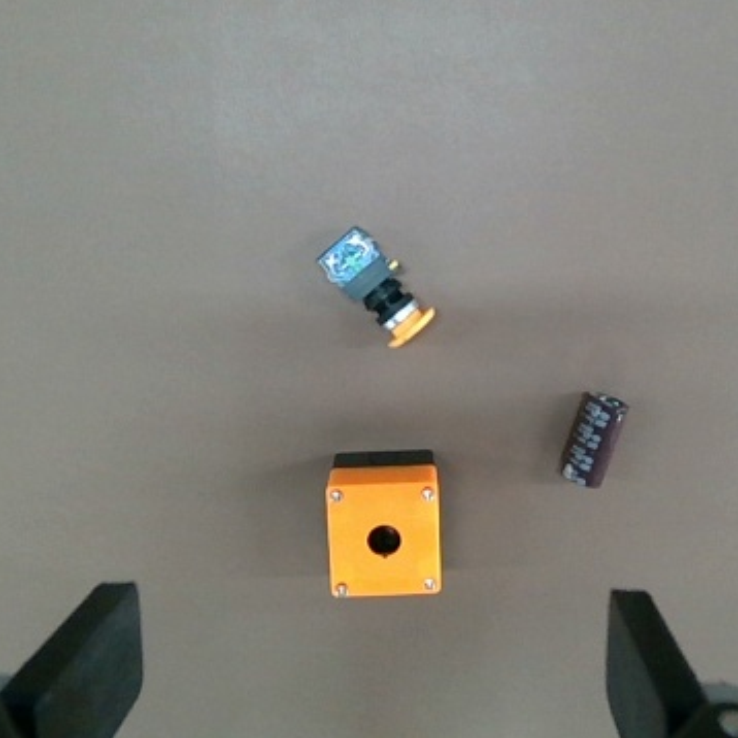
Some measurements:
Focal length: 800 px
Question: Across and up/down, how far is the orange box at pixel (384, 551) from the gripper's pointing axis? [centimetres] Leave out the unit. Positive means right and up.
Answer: -1.8, -13.5

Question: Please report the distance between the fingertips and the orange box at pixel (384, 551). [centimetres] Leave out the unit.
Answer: 37.4

